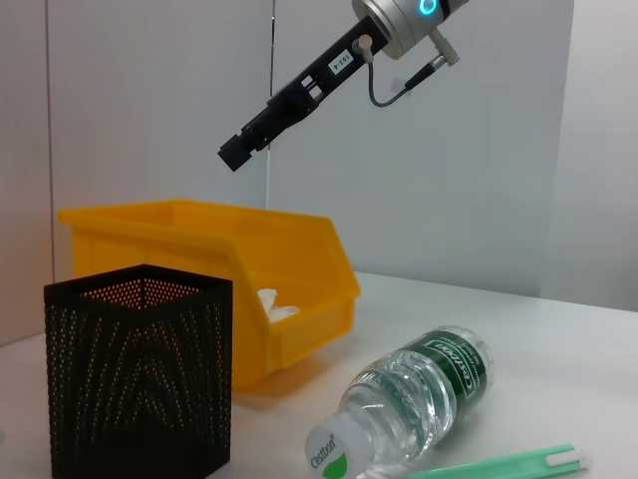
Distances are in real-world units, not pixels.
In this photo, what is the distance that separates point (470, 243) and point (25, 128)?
54.6cm

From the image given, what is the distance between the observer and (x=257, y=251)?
0.557m

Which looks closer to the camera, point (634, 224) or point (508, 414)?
point (508, 414)

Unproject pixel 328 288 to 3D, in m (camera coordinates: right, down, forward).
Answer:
(0.014, 0.041, 0.524)

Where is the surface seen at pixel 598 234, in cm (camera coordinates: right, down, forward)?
(104.9, -2.9, 224.6)

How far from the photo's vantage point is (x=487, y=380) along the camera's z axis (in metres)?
0.422

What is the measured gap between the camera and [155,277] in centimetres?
37.1

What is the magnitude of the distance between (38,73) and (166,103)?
0.174 m

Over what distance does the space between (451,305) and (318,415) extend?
33.3cm

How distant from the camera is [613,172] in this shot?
220.3 centimetres

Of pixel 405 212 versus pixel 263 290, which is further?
pixel 405 212

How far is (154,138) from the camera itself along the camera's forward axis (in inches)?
26.47

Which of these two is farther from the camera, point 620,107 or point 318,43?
point 620,107

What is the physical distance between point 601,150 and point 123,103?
2.016 metres

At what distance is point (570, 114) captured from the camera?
2229 mm

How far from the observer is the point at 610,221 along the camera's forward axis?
7.301ft

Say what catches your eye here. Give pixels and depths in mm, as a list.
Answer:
- pen holder [140, 379]: 294 mm

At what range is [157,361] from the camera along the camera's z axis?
0.977ft
